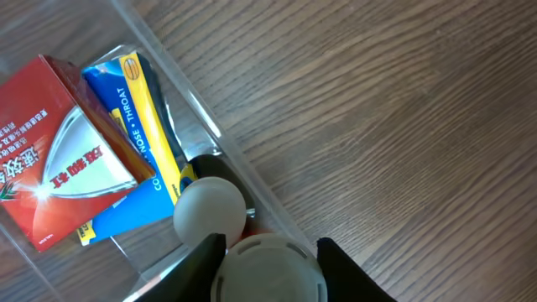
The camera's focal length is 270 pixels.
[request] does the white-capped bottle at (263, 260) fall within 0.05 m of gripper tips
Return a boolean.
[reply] True
